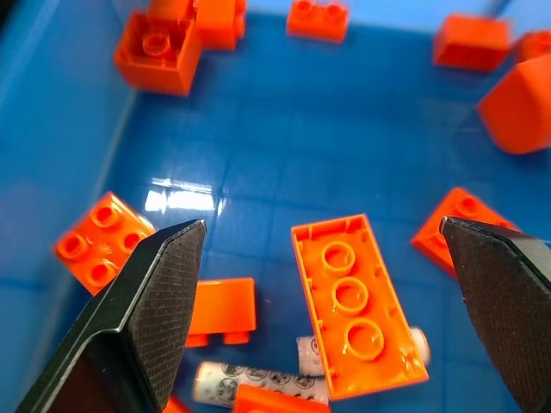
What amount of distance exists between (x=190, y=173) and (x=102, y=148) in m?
0.044

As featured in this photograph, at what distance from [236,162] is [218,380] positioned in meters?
0.102

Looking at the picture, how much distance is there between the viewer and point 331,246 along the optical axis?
129mm

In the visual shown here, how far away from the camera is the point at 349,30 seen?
20.9 centimetres

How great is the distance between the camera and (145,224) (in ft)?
0.448

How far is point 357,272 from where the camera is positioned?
0.420 feet

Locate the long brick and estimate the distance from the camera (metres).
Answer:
(356, 305), 0.121 metres

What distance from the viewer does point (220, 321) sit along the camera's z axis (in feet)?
0.429

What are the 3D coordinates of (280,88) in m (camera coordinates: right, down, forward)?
(0.005, -0.067, 0.193)

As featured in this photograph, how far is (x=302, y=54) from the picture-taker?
202 mm

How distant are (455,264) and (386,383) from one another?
4.7 centimetres

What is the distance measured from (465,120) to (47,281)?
22.2 cm

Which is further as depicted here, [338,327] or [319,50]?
[319,50]

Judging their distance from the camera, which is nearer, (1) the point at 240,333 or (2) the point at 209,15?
(1) the point at 240,333

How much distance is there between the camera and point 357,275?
127 mm

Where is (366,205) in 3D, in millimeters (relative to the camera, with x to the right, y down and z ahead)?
(47, -1, 168)

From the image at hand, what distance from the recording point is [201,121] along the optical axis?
184mm
